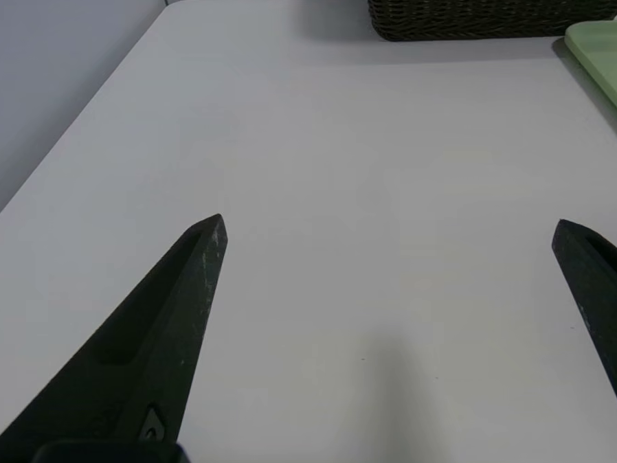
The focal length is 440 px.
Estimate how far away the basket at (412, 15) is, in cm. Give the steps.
Real span ≈ 23.4 cm
Edges: (371, 16), (614, 16)
Span in the image = 614 - 371 = 243 px
Distance from the camera = focal length * real span / span in the image = 440 * 23.4 / 243 = 42.4 cm
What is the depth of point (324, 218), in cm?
26.5
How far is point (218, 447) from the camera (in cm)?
17.5
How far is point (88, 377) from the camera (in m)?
0.071
